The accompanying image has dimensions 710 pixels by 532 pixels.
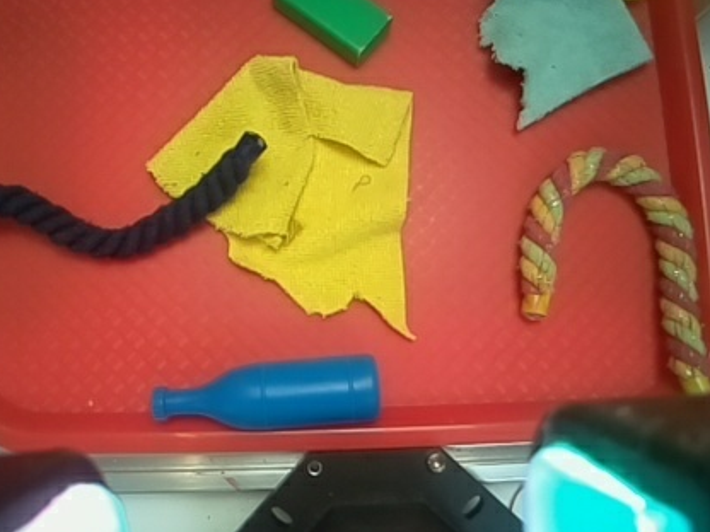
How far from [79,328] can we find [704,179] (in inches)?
14.81

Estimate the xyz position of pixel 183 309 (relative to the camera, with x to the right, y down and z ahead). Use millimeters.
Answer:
(-99, 25, 322)

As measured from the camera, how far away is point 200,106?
13.36 inches

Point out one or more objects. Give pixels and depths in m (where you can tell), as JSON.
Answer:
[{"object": "multicoloured rope", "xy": [676, 263]}, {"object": "green block", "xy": [333, 12], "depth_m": 0.336}, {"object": "blue bottle", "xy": [275, 393], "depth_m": 0.291}, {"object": "yellow cloth", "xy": [309, 186], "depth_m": 0.332}, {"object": "tray", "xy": [70, 11], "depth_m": 0.342}, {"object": "dark navy rope", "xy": [70, 222]}]

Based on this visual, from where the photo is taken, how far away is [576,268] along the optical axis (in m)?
0.34

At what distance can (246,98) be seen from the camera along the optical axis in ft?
1.09

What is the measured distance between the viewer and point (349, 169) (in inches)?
13.14

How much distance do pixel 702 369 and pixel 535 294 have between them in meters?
0.10

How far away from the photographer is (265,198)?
0.33 m

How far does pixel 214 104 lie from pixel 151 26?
70 mm

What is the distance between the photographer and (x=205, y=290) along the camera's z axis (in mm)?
324

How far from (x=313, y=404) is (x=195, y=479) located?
0.289 feet

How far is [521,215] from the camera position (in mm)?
338

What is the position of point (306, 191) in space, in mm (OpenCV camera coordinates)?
(-28, -44, 331)

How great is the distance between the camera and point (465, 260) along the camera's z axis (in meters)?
0.33
